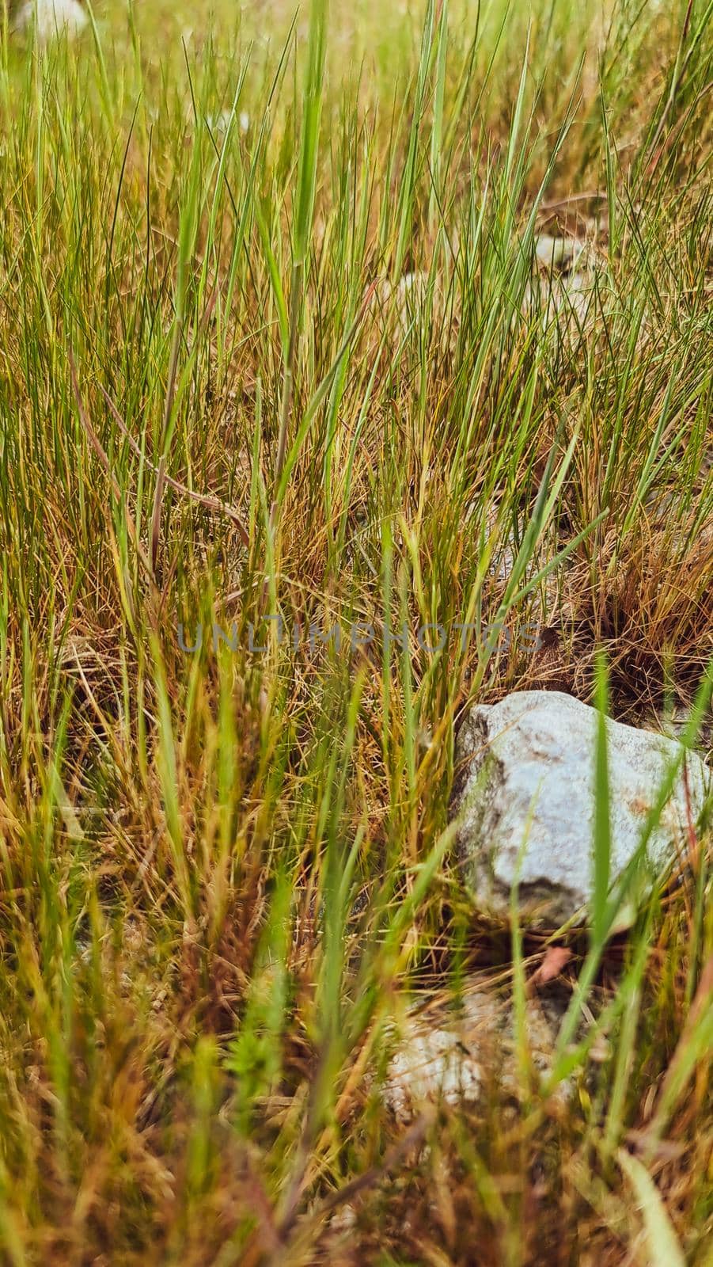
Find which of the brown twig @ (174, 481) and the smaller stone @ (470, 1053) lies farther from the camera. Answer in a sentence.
It would be the brown twig.
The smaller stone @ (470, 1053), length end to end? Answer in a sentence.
I make the smaller stone @ (470, 1053) about 11 cm.
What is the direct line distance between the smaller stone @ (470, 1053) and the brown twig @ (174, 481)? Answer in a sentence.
I get 41 cm.
